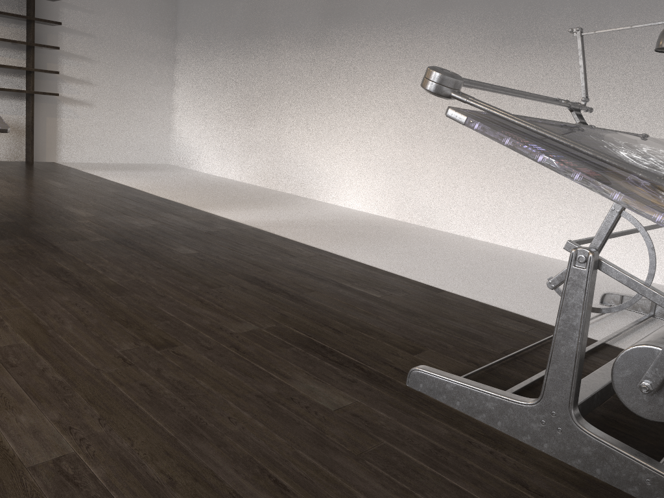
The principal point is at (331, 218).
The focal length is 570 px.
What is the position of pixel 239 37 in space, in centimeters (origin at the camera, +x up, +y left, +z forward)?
(214, 109, 678)

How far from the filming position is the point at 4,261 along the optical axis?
9.27 ft

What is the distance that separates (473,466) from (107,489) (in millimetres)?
889

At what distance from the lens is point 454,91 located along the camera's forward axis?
1.67 m

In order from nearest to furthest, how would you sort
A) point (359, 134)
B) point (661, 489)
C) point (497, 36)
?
1. point (661, 489)
2. point (497, 36)
3. point (359, 134)

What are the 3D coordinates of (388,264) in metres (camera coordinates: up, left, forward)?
(-0.28, -0.35, 3.55)

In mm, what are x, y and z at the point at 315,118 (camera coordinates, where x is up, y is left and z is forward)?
(1042, 171, 5946)

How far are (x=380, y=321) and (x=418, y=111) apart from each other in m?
2.94

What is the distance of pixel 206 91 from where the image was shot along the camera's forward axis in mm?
7328

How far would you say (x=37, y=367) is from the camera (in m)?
1.79

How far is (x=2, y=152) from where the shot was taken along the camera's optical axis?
658 centimetres

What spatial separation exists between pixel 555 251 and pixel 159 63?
576cm

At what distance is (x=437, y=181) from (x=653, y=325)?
2.35 m

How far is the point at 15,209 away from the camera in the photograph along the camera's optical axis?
13.3 ft

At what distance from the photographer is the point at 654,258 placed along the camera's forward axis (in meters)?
1.43

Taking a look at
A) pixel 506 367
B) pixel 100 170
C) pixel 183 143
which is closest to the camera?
pixel 506 367

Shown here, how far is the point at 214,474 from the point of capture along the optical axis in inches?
53.3

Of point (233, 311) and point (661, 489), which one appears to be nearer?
point (661, 489)

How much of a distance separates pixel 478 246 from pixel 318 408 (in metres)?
2.98

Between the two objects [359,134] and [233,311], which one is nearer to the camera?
[233,311]

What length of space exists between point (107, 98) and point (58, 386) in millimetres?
6319

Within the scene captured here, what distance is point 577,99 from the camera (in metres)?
4.06

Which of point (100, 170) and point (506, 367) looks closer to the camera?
point (506, 367)
